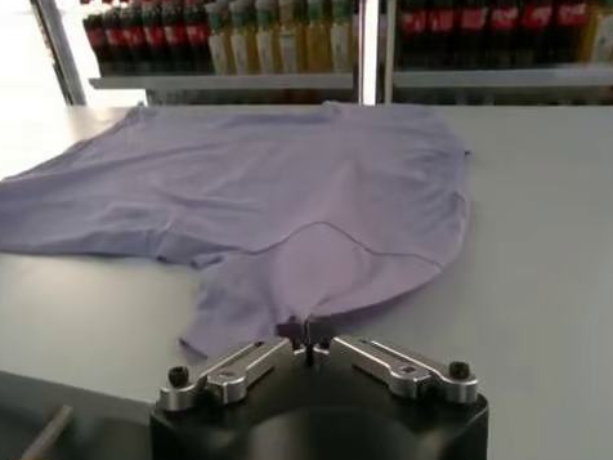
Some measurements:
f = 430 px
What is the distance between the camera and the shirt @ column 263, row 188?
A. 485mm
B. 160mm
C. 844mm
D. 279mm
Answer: A
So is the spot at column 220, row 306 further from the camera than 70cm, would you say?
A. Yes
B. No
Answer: B
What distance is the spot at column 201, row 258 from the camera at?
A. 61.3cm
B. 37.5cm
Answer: B
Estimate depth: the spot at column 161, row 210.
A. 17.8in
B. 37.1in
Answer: A
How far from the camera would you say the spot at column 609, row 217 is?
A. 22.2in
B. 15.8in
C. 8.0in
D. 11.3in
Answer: B
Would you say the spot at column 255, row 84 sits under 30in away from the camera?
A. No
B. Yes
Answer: A
